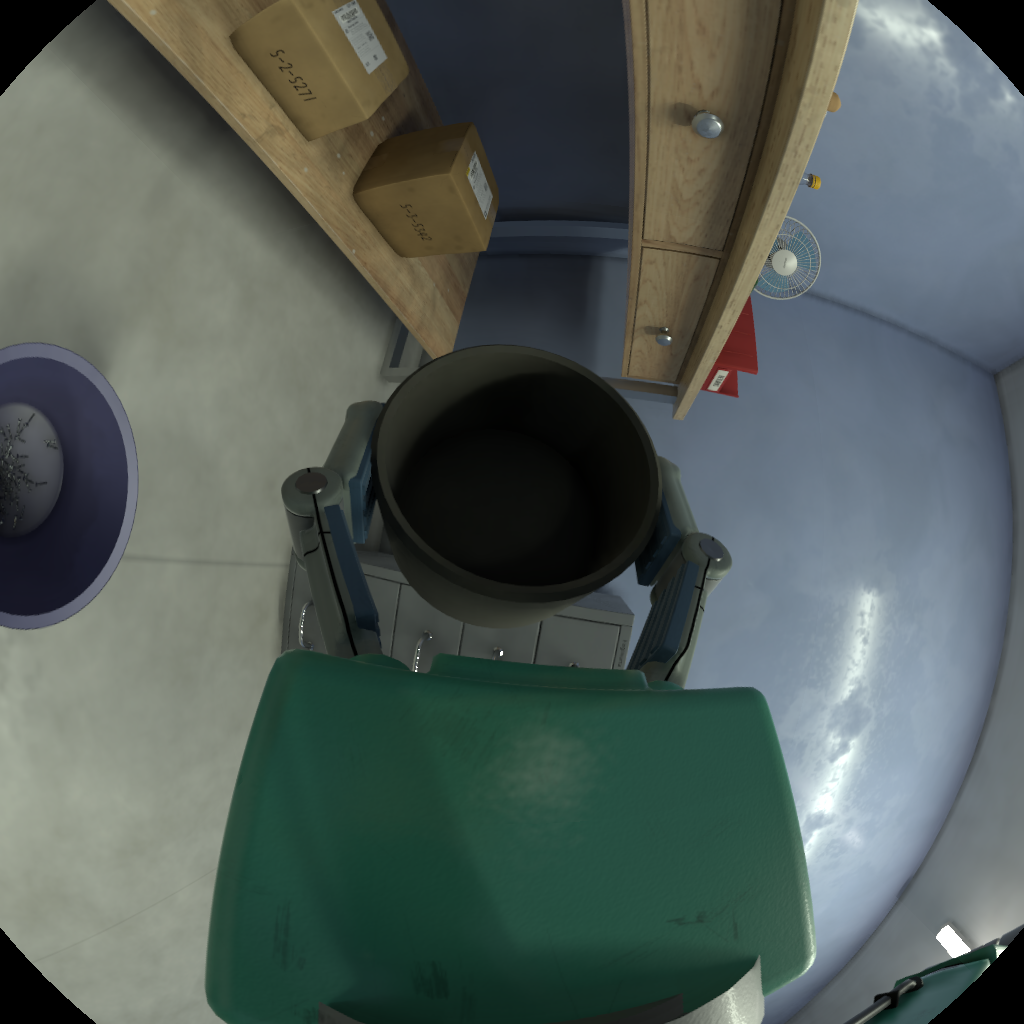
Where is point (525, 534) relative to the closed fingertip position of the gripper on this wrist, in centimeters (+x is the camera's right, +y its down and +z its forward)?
(0.4, 2.3, 2.0)

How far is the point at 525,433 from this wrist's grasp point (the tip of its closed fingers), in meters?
0.041

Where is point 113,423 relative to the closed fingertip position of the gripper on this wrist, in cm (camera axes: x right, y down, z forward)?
(-39.0, -7.2, 11.5)

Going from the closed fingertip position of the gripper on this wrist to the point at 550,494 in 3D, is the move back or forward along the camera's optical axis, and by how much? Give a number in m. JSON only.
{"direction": "forward", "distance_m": 0.028}

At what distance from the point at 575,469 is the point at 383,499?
3.55 inches

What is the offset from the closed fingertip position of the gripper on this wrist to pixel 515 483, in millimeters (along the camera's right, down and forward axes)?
(0, 3, 27)

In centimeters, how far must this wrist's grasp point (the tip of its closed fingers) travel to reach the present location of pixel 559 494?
3.5

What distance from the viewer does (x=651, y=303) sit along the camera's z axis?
61.2 cm

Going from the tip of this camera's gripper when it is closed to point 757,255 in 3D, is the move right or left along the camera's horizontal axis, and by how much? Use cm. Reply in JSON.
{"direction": "right", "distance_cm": 31.1}

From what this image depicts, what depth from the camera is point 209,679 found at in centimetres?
60.3

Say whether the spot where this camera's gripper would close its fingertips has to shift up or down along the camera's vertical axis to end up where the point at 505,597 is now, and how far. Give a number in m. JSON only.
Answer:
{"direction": "down", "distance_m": 0.034}

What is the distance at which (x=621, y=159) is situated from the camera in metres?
0.791

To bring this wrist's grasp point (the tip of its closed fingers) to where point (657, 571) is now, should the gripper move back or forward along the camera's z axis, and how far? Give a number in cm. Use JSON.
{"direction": "back", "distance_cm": 1.8}

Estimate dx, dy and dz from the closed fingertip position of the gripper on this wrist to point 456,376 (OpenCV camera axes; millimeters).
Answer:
(-19, -30, -2)

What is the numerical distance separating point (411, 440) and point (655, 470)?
8.0cm

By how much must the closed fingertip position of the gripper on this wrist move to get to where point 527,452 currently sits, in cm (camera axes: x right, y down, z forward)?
(0.5, -1.0, 3.4)

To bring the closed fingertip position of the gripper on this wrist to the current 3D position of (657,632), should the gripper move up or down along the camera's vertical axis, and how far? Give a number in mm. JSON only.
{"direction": "down", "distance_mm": 40}

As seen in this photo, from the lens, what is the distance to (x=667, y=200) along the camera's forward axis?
0.375m

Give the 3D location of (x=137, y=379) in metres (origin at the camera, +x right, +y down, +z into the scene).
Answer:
(-0.591, -0.209, 0.403)

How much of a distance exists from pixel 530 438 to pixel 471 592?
0.296ft
